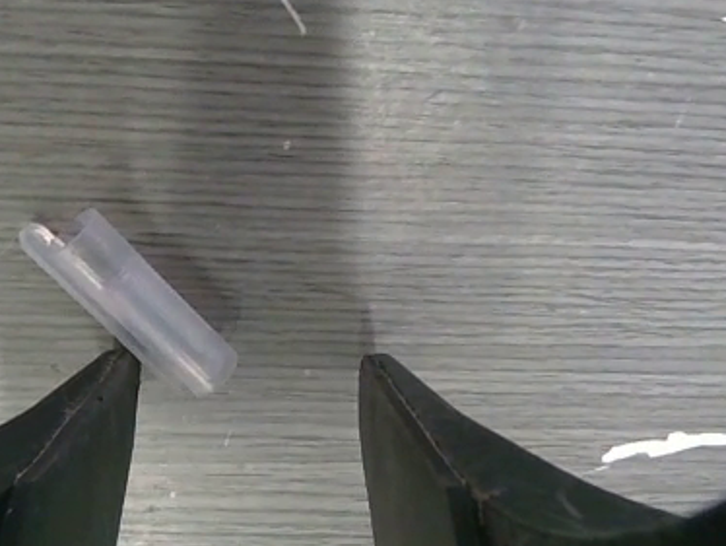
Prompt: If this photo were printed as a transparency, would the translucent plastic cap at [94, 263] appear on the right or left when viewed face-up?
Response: left

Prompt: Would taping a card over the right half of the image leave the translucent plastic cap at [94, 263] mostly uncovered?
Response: yes

